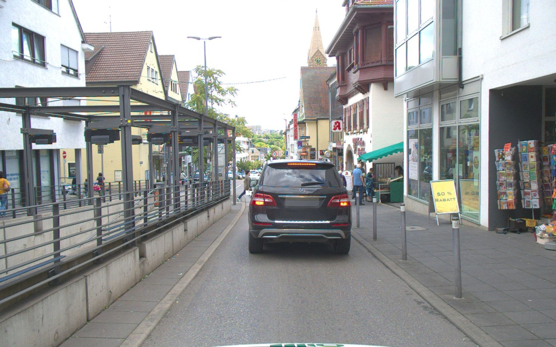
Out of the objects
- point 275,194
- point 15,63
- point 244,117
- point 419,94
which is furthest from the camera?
point 244,117

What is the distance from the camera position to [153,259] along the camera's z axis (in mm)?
6863

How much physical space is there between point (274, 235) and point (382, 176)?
15.8 metres

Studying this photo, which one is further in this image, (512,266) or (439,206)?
(439,206)

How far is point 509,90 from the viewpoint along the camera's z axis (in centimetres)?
1053

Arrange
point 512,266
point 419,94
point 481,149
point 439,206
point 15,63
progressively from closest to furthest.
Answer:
point 512,266 < point 481,149 < point 439,206 < point 419,94 < point 15,63

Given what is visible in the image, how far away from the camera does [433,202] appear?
42.0 ft

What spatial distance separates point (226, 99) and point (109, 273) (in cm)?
2128

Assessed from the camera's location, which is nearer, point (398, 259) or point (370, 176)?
point (398, 259)

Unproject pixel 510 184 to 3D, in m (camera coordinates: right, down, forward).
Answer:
(4.98, 0.28, 10.23)

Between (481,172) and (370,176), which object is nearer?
(481,172)

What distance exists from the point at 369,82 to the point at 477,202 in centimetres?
1199

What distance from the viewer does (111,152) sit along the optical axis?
1568 inches

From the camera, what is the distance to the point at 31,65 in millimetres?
22149

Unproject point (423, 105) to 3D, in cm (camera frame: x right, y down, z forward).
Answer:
(460, -204, 1529)

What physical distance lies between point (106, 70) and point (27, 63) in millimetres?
19314

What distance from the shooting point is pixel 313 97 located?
6060 cm

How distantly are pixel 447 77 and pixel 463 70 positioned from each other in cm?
45

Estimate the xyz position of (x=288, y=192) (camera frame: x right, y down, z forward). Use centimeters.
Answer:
(10, 36, 805)

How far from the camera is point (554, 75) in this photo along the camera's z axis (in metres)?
8.55

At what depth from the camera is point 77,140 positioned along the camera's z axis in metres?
26.9

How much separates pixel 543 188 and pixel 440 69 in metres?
3.78

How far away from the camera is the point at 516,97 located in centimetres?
1056
